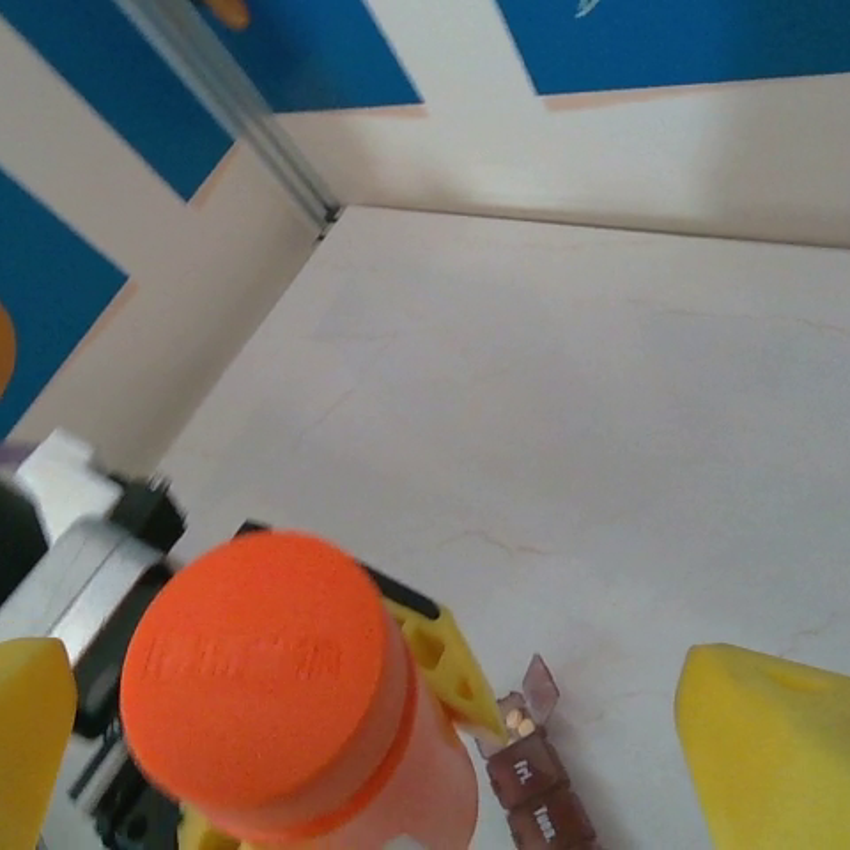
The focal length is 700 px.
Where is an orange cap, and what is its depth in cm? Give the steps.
Position in the image: (268, 677)
Endpoints: (190, 801), (350, 558)
Span in the image = √((350 - 190)² + (801 - 558)²) = 291 px
True span ≈ 4.6 cm
Depth = focal length · true span / span in the image = 700 · 4.6 / 291 = 11.1 cm
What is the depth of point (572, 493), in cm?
49.0
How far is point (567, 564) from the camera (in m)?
0.466
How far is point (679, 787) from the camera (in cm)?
36.4
